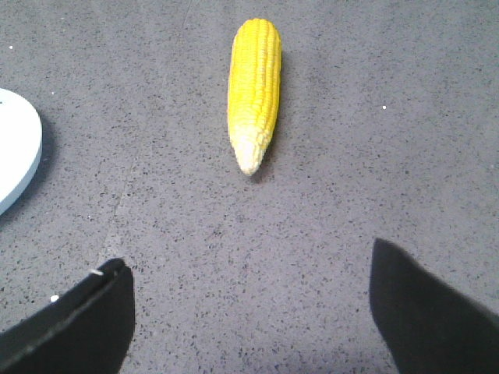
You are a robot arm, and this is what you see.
- fingertips → the corn at (255, 64): 270 mm
